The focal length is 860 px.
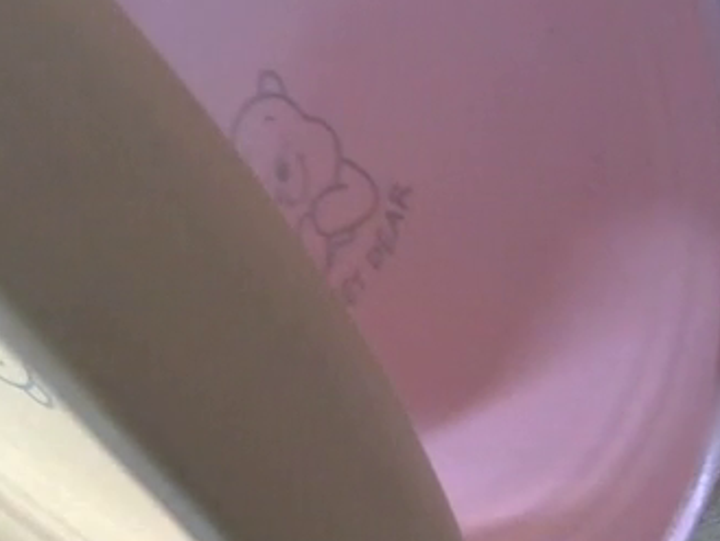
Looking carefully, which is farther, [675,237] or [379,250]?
[379,250]

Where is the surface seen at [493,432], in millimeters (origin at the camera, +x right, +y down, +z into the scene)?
(24, 29, 149)

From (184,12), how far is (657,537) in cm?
12.6

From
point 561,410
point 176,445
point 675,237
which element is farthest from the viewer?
point 561,410

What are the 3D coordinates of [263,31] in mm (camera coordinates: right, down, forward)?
(-16, -41, 156)

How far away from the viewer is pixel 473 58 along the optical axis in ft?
0.44

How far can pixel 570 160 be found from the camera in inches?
5.02

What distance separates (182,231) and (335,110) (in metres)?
0.10

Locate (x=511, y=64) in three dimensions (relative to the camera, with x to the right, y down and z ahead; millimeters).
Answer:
(23, -31, 129)

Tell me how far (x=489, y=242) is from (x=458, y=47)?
0.03 meters

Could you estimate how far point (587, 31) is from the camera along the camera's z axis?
0.394ft

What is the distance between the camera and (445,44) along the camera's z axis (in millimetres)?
135

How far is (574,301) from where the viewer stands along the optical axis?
134 millimetres

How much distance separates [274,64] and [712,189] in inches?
3.14

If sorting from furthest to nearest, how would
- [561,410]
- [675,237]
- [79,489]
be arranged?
[79,489] > [561,410] > [675,237]

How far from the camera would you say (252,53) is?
0.521 feet

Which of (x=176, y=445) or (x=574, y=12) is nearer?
(x=176, y=445)

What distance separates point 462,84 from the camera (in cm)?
13.5

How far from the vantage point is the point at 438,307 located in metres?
0.15

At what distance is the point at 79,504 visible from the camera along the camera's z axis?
7.13 inches

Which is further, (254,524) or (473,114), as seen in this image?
(473,114)

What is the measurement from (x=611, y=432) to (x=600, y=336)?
0.055 ft

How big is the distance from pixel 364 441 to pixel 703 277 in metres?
0.07
